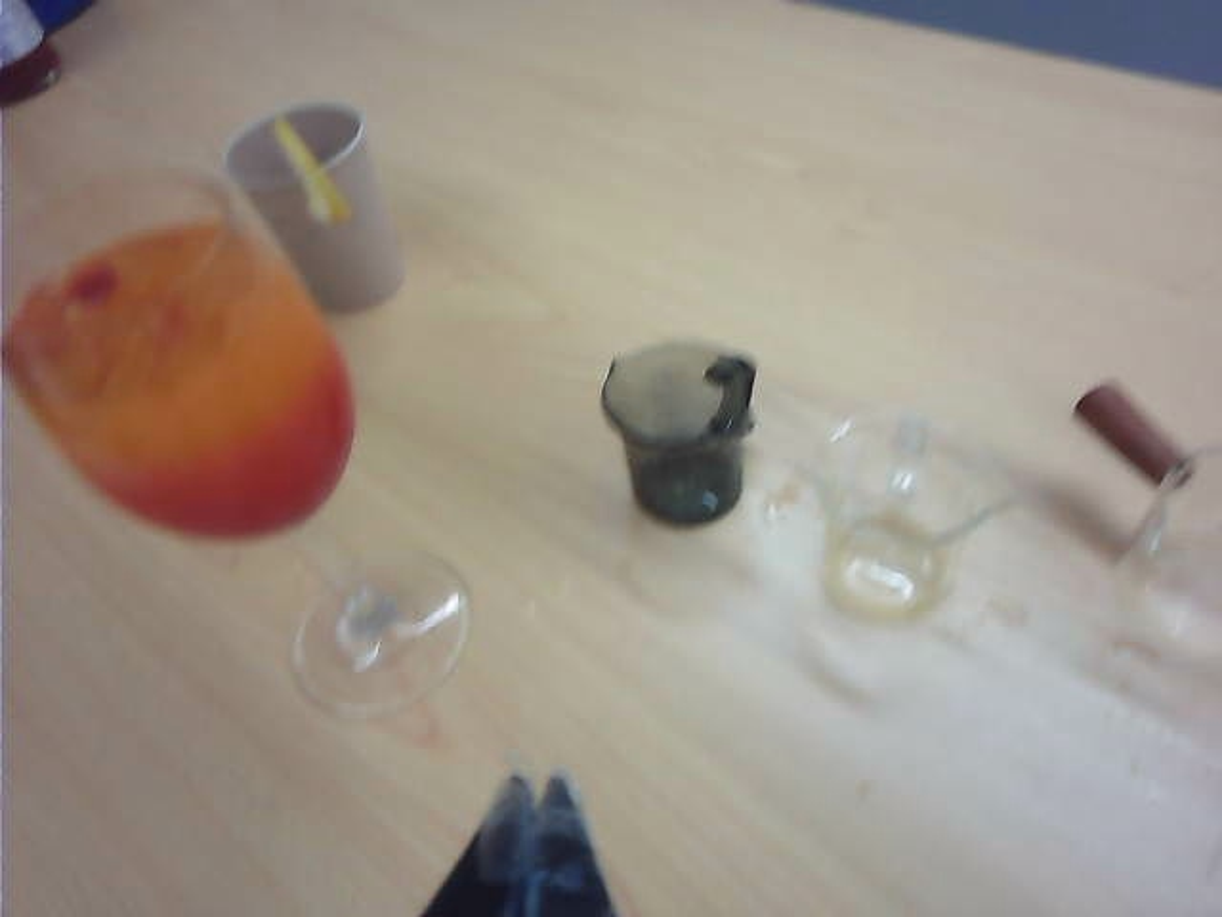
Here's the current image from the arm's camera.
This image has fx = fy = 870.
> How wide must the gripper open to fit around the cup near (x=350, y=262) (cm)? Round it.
Width-wise, the cup near (x=350, y=262) comes in at 6 centimeters.
